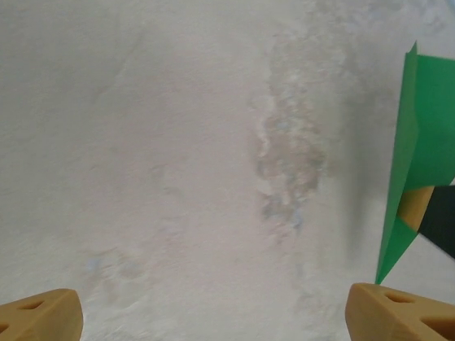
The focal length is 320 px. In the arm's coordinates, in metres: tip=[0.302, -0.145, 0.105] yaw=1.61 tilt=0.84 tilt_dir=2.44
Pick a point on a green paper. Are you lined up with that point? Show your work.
Green paper: at (433, 141)
Where the gripper would land, going straight down: (107, 267)
Offset right in the image ≈ 0.249 m
Offset up in the image ≈ 0.094 m
Image right, in the arm's axes = (cos(yaw), sin(yaw)) = (cos(1.61), sin(1.61)) = (-0.039, 0.999)
Image up, in the arm's axes = (-sin(yaw), cos(yaw)) = (-0.999, -0.039)
Move = offset right · image right + offset up · image up = 0.249 · (-0.039, 0.999) + 0.094 · (-0.999, -0.039) = (-0.104, 0.245) m
Target = tip + move = (0.302, -0.145) + (-0.104, 0.245) = (0.198, 0.100) m
Distance to move = √((-0.104)² + 0.245²) = 0.266 m
Lined up (within 0.02 m)? 0.266 ≥ 0.02, so no
